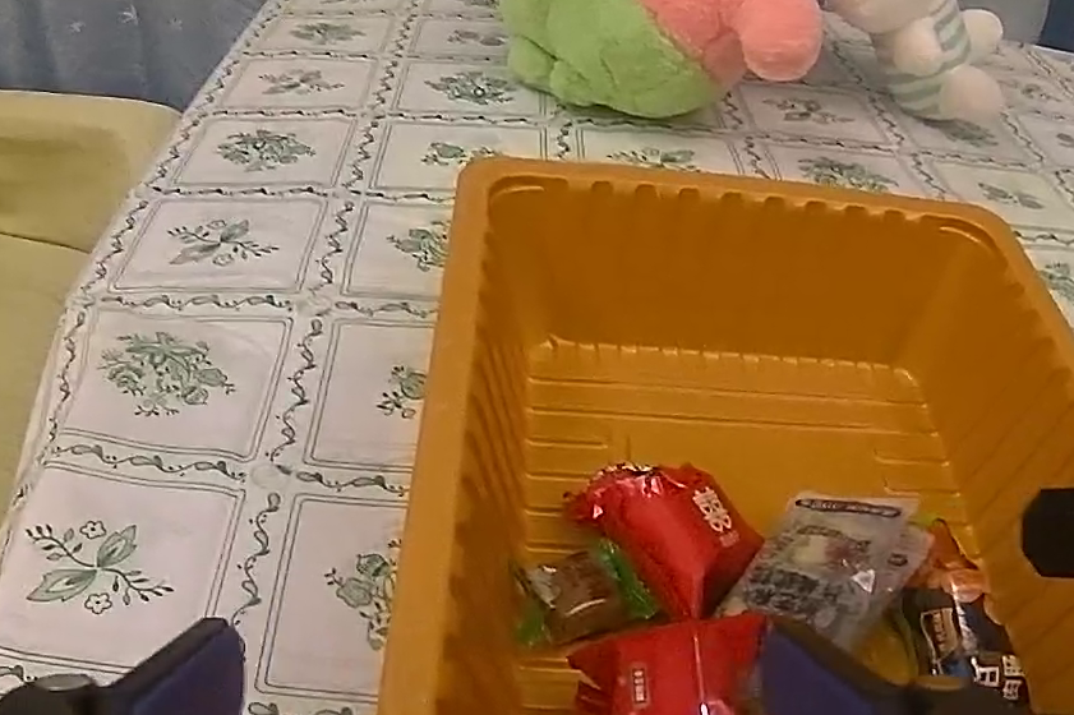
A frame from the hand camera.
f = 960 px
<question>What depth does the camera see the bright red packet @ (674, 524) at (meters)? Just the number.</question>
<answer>0.255</answer>
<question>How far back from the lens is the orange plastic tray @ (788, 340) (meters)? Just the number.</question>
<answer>0.357</answer>
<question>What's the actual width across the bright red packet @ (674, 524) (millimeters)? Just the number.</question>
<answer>49</answer>
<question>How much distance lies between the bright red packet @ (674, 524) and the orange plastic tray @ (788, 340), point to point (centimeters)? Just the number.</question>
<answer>13.3</answer>
